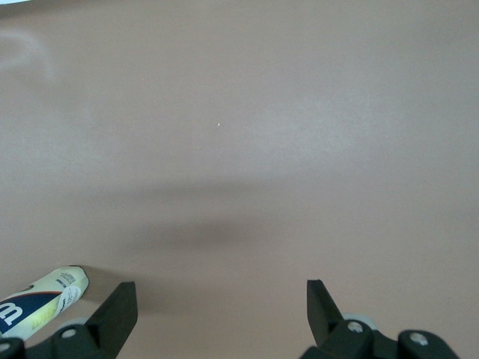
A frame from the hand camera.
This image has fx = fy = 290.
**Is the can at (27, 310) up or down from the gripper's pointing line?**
Move down.

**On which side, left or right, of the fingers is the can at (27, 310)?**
That's left.

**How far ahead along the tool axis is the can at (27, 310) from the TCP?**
0.251 m along the approach axis.

